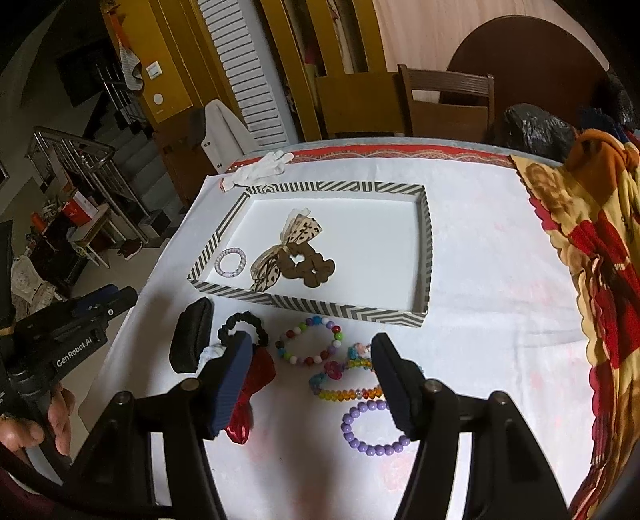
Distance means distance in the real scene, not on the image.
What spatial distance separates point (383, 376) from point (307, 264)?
236 millimetres

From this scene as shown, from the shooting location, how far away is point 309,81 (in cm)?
83.0

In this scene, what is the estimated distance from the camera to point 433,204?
0.364m

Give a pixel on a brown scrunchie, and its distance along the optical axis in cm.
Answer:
[308,265], 31.8 cm

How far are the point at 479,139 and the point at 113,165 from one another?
252.5 centimetres

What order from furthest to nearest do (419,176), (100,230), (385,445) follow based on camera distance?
1. (100,230)
2. (419,176)
3. (385,445)

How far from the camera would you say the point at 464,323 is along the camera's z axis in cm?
23.9

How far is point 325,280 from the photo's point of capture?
309mm

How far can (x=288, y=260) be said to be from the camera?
32.6cm

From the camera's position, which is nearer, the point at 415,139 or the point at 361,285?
the point at 361,285

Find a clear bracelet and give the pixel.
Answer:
(229, 262)

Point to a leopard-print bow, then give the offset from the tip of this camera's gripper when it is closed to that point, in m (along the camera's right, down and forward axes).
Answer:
[288,244], offset (-0.030, -0.077, 0.209)

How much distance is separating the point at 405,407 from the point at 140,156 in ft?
10.756

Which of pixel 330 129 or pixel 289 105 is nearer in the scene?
pixel 330 129

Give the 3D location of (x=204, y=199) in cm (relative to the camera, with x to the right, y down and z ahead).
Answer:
(-26.4, -18.9, 56.0)

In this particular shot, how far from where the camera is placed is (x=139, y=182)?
6.655 ft

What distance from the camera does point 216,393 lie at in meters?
0.072

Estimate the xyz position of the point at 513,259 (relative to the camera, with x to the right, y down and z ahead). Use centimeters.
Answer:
(29.8, -2.0, 26.4)

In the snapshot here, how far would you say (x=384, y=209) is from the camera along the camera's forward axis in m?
0.375

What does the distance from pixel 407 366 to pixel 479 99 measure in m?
1.087
